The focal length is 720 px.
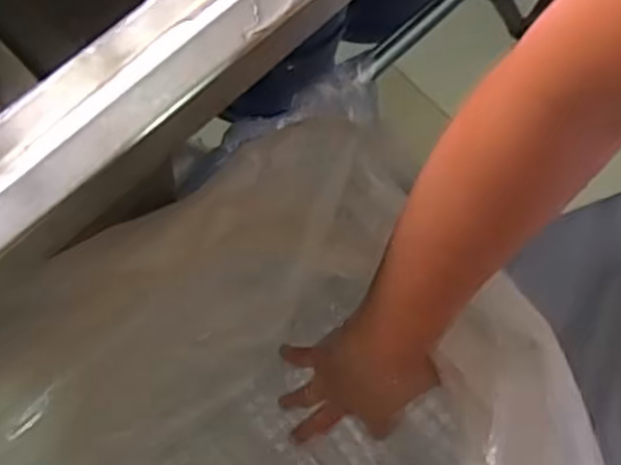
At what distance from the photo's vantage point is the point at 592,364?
889mm

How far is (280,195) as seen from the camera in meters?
0.546

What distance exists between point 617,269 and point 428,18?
37.7 cm

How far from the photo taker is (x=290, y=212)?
0.543 metres

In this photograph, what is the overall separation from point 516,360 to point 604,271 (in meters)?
0.452

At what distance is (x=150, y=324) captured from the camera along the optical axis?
1.624 ft

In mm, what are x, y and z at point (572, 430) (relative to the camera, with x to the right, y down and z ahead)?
(167, 129, 494)

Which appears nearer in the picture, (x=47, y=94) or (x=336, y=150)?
(x=47, y=94)

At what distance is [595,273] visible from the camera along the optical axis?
2.982 feet

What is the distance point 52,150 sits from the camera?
34.7cm

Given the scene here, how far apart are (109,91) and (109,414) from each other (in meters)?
0.249

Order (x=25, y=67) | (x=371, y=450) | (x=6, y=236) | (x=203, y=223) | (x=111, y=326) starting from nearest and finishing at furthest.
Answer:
(x=6, y=236)
(x=111, y=326)
(x=203, y=223)
(x=371, y=450)
(x=25, y=67)

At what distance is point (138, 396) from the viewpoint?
51.0 cm

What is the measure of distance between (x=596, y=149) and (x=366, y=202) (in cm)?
19.3

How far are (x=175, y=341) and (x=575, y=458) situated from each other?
0.899ft

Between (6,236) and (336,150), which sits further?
(336,150)

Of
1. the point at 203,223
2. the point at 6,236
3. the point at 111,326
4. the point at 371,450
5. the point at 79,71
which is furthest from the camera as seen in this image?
the point at 371,450

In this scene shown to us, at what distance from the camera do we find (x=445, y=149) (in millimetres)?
389

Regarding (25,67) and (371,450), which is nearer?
(371,450)

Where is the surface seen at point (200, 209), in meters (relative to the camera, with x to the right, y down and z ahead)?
(-0.081, -0.017, 0.528)

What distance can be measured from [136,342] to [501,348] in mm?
249

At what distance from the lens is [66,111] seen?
35.6 cm

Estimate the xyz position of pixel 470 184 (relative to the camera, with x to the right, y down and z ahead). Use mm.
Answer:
(77, -23, 374)
